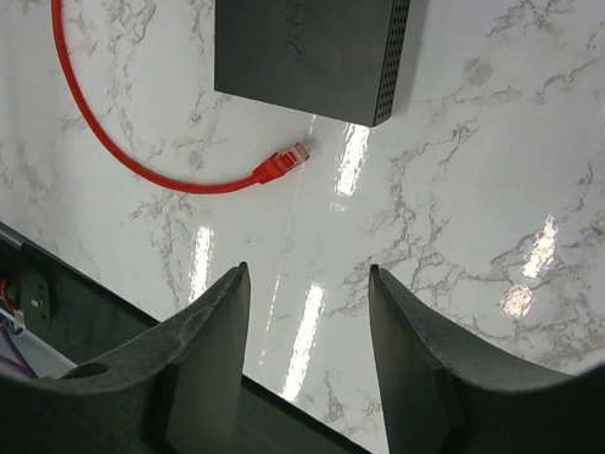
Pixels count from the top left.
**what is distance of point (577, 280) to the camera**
24.0 centimeters

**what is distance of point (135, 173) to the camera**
36.1 centimeters

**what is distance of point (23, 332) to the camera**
56.3 centimeters

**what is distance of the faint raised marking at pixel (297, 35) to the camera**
23.5 centimeters

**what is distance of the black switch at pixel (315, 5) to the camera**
22.5 centimeters

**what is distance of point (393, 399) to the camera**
10.7 centimeters

